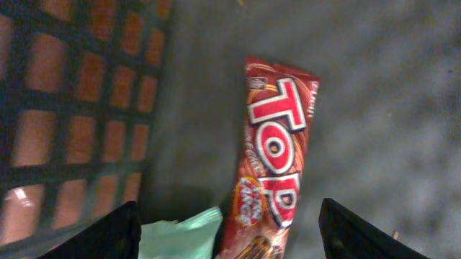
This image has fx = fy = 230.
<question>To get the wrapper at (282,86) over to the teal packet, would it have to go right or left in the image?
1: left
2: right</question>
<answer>1: left</answer>
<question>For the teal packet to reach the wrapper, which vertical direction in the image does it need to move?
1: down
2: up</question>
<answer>2: up</answer>
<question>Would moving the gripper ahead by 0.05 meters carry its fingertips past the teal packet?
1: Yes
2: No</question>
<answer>1: Yes</answer>
